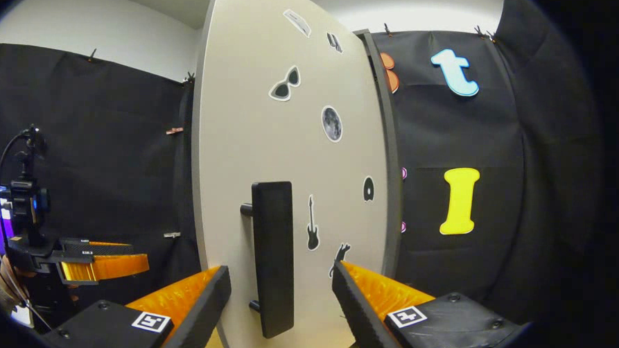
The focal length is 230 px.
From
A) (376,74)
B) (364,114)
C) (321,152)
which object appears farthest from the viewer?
(376,74)

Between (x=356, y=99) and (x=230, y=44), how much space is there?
0.721 ft

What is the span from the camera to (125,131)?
36.94 inches

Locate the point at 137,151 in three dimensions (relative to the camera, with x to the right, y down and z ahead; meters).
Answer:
(-0.993, -0.145, 0.999)

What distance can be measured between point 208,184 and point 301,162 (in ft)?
0.313

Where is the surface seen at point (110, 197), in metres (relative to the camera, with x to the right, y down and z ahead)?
(-1.075, 0.161, 0.842)

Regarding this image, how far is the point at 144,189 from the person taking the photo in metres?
1.017

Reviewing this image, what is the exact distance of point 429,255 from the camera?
0.778 m

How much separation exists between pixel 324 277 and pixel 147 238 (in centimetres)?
124.6

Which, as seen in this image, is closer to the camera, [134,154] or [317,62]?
[317,62]

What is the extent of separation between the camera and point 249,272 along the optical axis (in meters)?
0.151

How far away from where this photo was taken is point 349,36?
357 millimetres

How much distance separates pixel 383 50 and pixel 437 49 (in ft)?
0.900

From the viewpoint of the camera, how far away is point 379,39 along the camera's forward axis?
852 mm

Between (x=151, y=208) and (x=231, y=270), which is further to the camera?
(x=151, y=208)

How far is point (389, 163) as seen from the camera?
0.387 meters

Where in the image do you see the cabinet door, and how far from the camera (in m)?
(280,141), 0.185 m

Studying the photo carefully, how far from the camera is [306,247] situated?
0.203 m
